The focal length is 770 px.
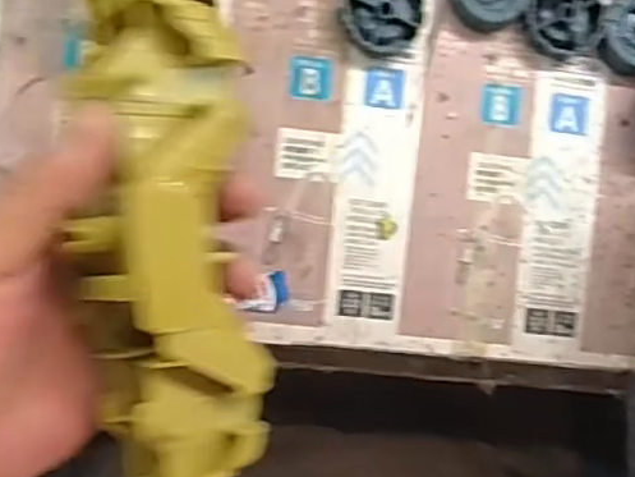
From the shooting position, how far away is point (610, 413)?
500mm

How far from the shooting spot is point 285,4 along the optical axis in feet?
1.234

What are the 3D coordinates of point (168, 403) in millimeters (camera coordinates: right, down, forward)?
(-49, 55, 255)

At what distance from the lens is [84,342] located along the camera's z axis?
0.913ft

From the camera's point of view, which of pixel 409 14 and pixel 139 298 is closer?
pixel 139 298

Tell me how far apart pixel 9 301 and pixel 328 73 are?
0.192 m

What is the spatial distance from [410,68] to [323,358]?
0.499 ft

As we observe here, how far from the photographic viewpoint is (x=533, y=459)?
461mm

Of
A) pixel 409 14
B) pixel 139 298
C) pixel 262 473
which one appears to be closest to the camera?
pixel 139 298

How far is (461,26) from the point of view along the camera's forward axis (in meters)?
0.385

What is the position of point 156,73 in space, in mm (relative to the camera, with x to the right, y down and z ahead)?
(-52, -53, 254)

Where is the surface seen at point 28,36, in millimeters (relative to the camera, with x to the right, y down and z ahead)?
(-133, -93, 367)

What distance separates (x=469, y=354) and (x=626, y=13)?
19.0cm

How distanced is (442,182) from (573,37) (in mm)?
97

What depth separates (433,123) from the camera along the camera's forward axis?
38.2 cm

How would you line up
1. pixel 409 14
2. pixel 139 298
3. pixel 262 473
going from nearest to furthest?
pixel 139 298
pixel 409 14
pixel 262 473

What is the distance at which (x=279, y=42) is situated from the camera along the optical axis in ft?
1.233

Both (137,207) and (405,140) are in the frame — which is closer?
(137,207)

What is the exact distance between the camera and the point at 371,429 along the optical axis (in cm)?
45.0

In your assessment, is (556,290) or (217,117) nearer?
(217,117)

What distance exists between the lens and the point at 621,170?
1.286ft

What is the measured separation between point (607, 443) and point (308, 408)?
211 mm

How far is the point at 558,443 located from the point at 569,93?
0.217m
